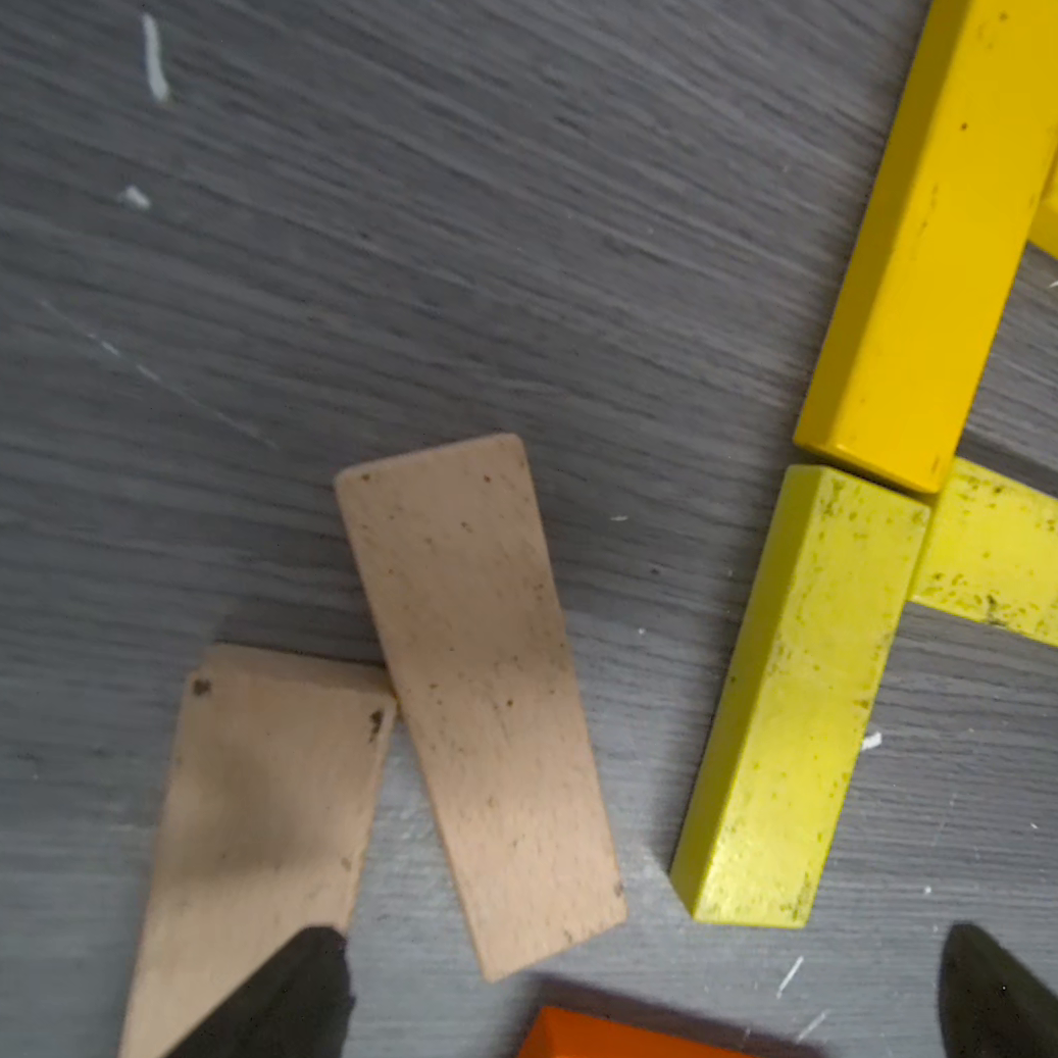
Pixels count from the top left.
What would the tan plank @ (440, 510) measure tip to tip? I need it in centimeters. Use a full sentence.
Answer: The longest visible dimension of the tan plank @ (440, 510) is 8.7 cm.
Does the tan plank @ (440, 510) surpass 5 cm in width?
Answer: no
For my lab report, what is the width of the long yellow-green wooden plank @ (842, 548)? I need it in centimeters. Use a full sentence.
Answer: The long yellow-green wooden plank @ (842, 548) has a width of 3.0 cm.
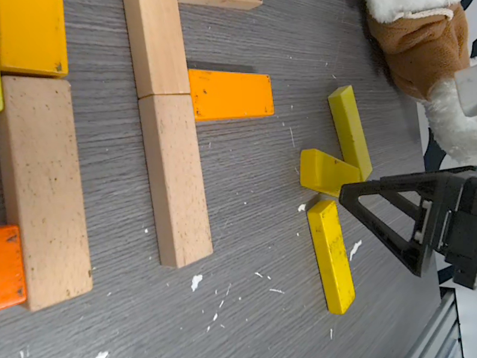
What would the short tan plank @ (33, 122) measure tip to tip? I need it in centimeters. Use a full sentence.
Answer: The longest visible dimension of the short tan plank @ (33, 122) is 8.9 cm.
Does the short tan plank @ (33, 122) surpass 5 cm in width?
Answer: no
